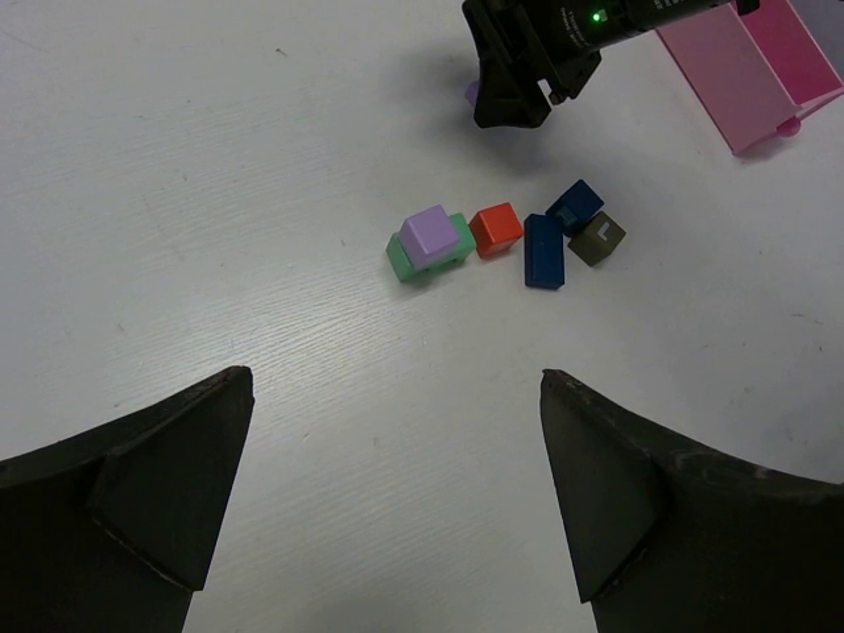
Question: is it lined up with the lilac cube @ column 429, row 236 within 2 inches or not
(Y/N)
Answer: N

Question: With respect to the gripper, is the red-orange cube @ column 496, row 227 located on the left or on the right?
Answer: Right

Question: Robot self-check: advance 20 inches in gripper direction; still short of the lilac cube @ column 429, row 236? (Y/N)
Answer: N

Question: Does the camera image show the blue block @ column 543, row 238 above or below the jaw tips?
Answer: Above

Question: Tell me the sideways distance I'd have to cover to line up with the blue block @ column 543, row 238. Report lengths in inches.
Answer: 4.4 inches right

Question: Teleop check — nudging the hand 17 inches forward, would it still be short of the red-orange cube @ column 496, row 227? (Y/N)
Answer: N

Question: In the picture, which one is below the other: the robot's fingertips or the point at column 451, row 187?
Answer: The robot's fingertips

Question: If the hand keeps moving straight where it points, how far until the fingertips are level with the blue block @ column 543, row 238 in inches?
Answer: 9.5 inches

